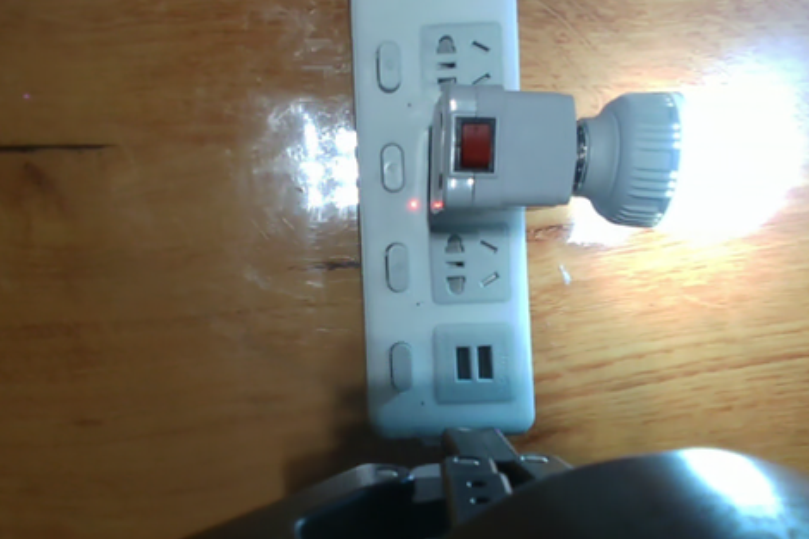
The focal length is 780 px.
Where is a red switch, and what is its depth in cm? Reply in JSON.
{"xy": [475, 135], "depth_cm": 26.5}
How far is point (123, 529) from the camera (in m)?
0.36
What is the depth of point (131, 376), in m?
0.36
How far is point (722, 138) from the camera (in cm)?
35.8
